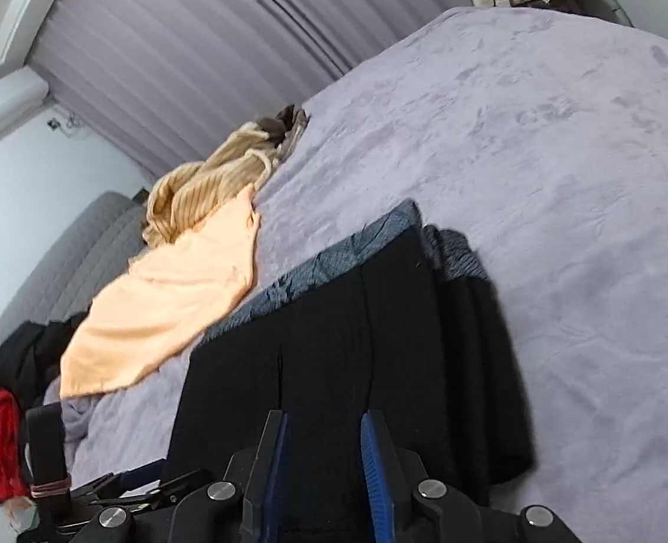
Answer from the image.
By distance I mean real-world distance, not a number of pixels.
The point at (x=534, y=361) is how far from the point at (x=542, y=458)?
2.1 inches
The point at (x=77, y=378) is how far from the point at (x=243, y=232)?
23.4 inches
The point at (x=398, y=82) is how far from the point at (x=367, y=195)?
19.2 inches
